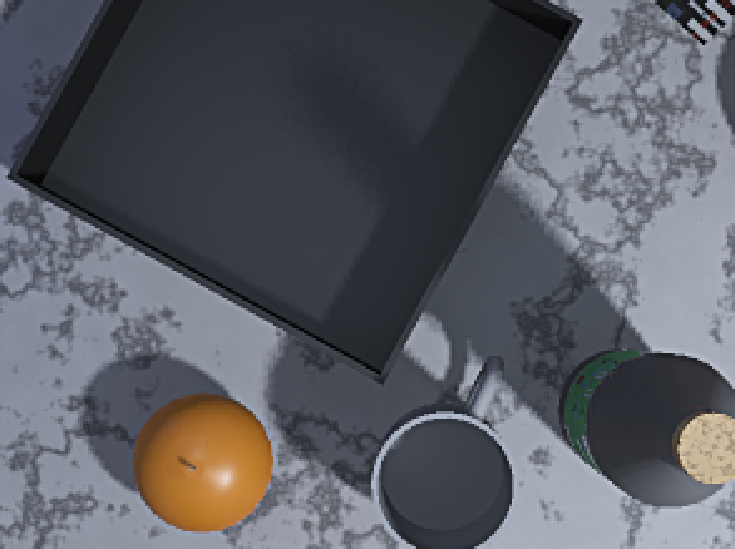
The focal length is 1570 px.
Query: Distance, the mug at [447, 475] to point [515, 78]?
A. 246 mm B. 54 mm C. 115 mm
Result: A
Query: Measure how far point [691, 289] and point [507, 76] are from each other.
A. 172 mm B. 347 mm
Result: A
Query: depth from camera for the mug at [447, 475]
A. 1661 mm B. 550 mm C. 2886 mm D. 956 mm
Result: D
